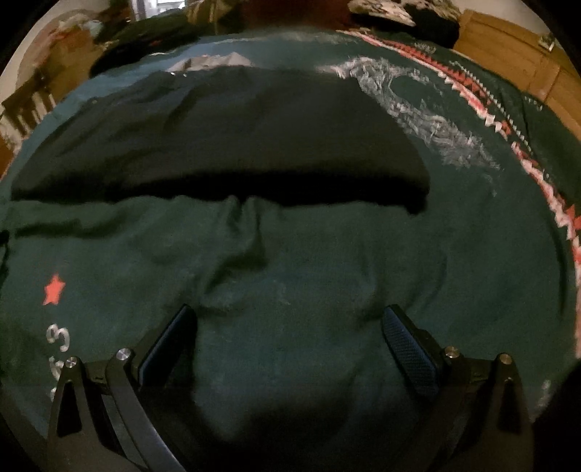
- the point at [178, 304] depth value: 4 in
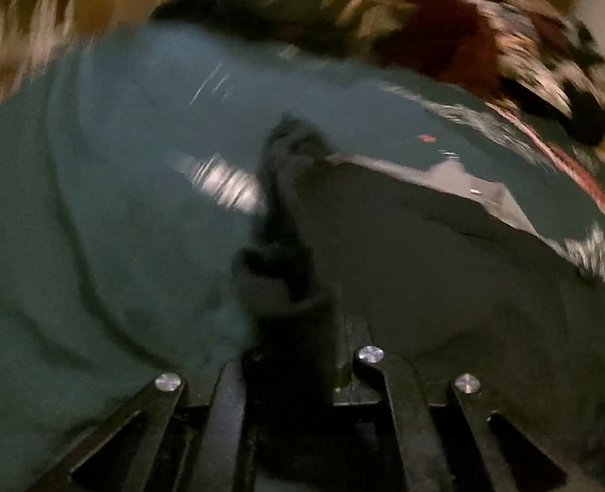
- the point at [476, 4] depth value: 36 in
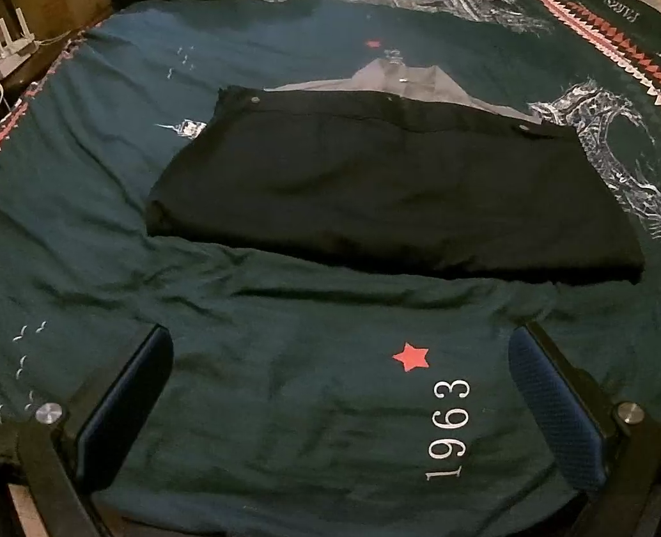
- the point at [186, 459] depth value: 10 in
